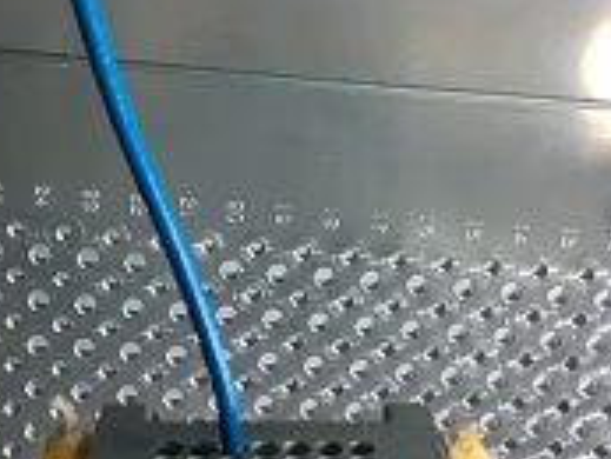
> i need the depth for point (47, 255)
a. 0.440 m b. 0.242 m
a
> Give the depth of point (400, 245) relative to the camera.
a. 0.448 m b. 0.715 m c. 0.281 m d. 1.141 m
a
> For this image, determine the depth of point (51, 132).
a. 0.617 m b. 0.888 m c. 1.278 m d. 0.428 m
d
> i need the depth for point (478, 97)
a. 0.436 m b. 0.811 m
a
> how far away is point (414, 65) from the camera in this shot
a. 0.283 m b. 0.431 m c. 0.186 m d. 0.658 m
b
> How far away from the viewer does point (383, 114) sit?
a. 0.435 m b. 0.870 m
a
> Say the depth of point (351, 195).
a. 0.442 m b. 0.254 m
a
